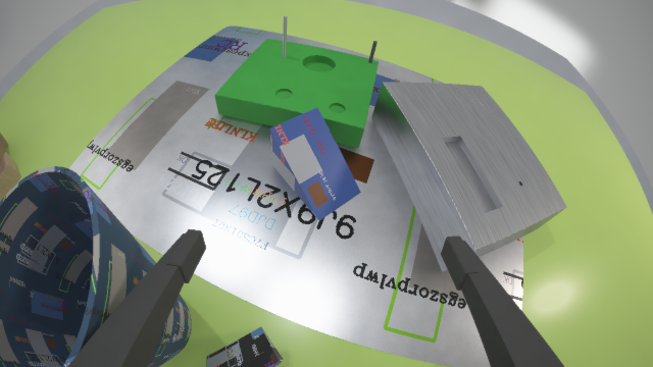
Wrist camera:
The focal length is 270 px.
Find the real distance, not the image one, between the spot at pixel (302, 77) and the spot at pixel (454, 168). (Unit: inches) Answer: 7.0
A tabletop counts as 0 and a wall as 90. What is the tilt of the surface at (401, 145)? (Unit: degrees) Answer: 90
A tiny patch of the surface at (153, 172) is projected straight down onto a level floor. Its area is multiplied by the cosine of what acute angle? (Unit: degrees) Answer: 0
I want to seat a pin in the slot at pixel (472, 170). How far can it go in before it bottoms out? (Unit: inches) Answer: 0.3
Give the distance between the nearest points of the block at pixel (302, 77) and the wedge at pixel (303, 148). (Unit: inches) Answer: 0.4
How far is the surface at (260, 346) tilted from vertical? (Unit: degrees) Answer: 31
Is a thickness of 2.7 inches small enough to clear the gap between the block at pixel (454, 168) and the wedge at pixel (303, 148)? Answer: nope
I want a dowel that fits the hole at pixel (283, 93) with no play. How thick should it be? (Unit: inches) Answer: 0.7
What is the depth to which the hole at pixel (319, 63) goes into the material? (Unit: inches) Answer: 0.4
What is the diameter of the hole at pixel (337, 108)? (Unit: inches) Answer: 0.6
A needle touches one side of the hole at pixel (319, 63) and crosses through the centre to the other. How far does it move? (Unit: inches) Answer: 1.5
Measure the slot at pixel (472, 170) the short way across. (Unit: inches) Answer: 0.9
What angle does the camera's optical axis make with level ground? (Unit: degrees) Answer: 56
